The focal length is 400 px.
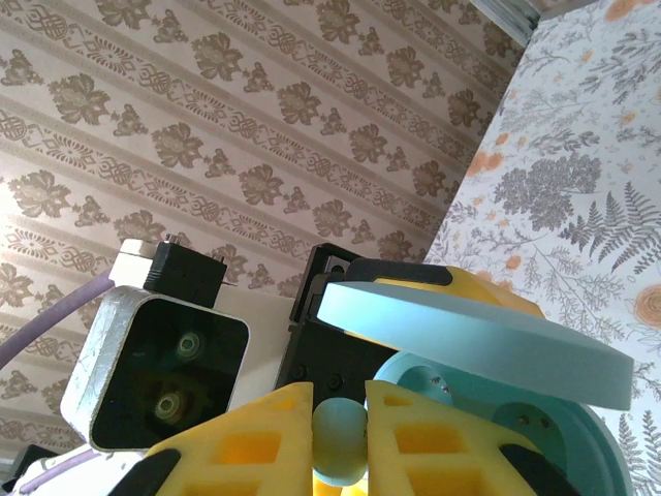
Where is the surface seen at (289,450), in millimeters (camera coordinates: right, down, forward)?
(-7, 32, 63)

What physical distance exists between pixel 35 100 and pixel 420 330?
0.652 m

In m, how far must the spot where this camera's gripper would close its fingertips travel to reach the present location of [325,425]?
0.012

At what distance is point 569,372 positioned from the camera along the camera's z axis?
0.170 ft

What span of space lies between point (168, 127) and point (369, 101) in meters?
0.321

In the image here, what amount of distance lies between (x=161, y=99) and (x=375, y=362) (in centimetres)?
55.8

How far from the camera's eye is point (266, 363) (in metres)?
0.151

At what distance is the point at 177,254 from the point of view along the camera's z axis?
0.126 m

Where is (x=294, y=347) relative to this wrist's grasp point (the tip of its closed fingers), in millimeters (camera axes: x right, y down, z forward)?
(-15, 0, 52)

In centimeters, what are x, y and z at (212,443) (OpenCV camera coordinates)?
(-2.0, 3.3, 6.7)

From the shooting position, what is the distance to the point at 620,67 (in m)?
0.490

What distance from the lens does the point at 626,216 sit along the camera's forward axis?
415 millimetres

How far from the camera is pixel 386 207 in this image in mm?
729

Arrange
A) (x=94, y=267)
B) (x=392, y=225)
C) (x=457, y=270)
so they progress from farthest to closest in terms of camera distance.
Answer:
1. (x=392, y=225)
2. (x=94, y=267)
3. (x=457, y=270)

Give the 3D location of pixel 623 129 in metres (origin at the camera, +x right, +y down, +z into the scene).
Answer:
(0.331, -0.135, 0.455)

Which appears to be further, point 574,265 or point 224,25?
point 224,25

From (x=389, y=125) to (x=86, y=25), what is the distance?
0.464 metres

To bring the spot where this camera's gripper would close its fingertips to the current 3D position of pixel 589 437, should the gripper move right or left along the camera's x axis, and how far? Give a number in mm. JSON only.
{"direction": "right", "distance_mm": 45}

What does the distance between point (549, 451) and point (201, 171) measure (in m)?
0.610

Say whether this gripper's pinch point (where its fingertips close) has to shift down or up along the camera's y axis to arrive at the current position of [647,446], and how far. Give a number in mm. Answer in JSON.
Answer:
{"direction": "down", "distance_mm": 128}

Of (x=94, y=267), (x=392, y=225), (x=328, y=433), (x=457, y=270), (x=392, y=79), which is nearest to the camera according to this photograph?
(x=328, y=433)

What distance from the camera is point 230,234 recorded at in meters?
0.650

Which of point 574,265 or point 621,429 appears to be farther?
point 574,265

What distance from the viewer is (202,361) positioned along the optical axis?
0.121 m

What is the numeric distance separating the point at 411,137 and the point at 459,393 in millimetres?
672

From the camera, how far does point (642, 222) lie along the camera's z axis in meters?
0.398

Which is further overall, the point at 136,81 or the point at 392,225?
the point at 392,225
